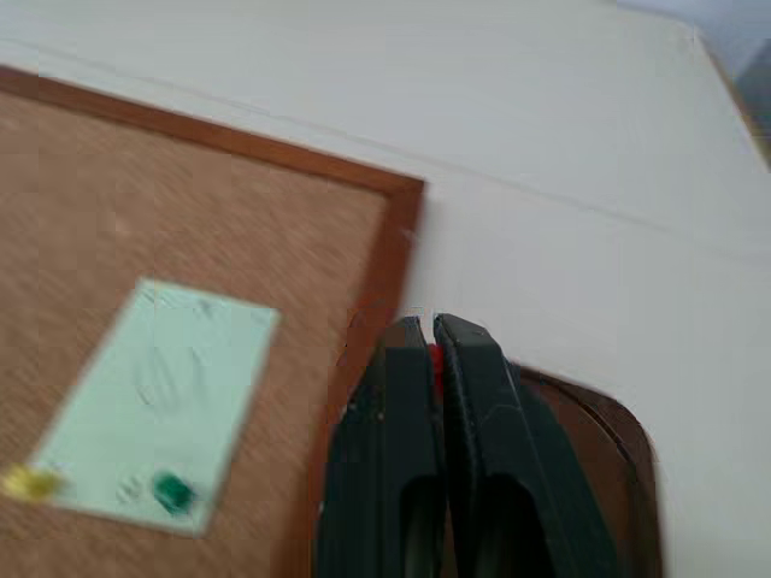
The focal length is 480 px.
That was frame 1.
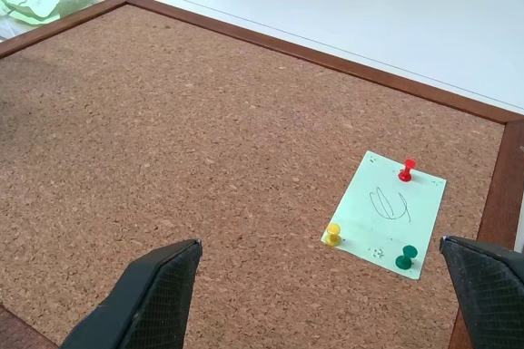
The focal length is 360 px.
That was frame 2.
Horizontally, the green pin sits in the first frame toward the left.
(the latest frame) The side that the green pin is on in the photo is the right.
